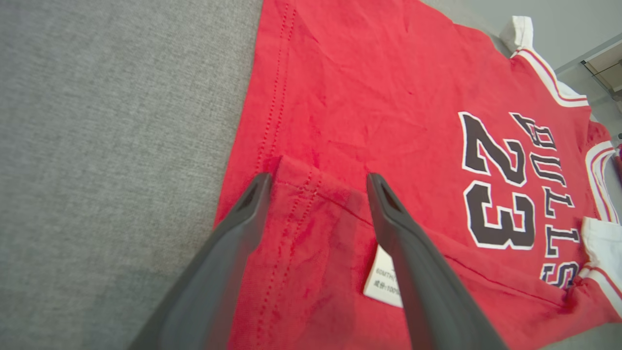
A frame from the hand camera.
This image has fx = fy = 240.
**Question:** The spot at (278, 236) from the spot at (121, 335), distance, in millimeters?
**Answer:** 65 millimetres

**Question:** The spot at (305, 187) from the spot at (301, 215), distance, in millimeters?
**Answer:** 12 millimetres

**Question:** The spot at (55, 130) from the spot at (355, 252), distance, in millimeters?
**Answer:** 126 millimetres

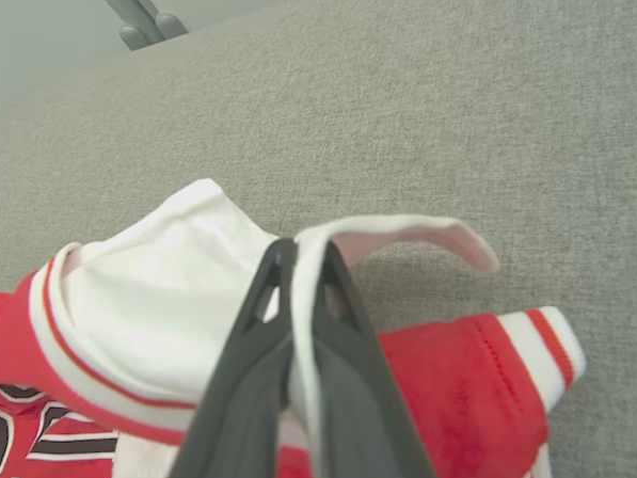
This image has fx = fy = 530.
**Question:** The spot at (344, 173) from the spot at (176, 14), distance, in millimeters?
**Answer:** 603 millimetres

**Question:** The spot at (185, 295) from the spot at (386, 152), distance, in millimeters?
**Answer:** 103 millimetres

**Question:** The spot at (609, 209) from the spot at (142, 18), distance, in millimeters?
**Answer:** 730 millimetres

